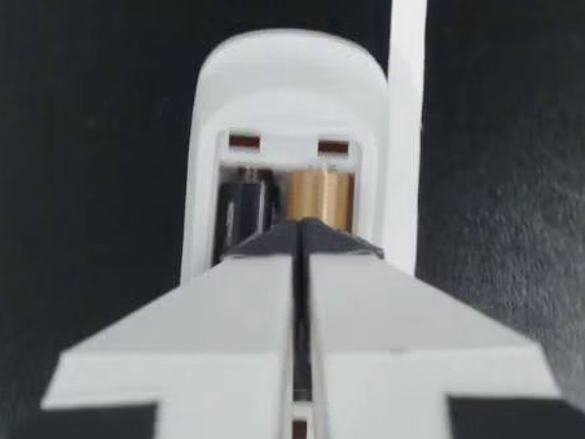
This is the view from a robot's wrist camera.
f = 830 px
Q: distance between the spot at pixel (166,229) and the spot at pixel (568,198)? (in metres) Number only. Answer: 0.10
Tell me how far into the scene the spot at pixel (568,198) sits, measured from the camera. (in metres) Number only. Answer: 0.20
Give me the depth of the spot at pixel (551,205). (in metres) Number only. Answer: 0.20
